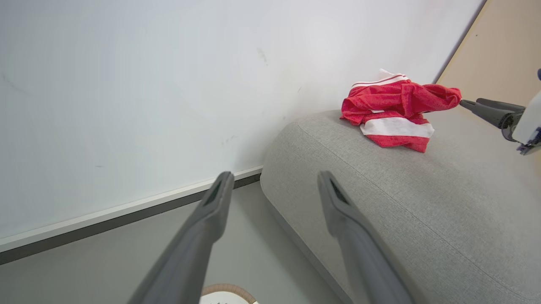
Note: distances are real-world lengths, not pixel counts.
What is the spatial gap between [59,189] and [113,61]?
11.03 inches

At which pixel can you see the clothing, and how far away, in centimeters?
(393, 110), 43.7 centimeters

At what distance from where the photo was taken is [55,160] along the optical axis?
358mm

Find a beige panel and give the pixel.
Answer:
[507,47]

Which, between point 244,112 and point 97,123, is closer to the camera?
point 97,123

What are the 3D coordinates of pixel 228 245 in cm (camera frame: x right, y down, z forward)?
(-11.5, 22.9, 55.5)

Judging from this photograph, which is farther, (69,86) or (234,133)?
(234,133)

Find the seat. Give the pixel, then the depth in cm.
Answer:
(380, 202), 35.3 cm

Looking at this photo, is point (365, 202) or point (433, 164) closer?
point (365, 202)

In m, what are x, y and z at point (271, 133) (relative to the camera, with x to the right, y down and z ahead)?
(0.004, -0.092, 0.679)

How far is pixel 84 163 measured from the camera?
1.287 feet

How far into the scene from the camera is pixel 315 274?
545 mm

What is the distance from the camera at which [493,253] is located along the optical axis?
0.920 feet

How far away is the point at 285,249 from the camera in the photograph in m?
0.585

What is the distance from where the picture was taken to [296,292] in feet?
1.636

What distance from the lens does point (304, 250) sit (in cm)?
52.1

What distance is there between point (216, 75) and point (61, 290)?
0.548 meters

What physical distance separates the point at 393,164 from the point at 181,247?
0.420 metres

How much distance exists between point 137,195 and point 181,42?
0.374 meters

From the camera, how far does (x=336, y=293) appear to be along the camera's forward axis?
482 mm
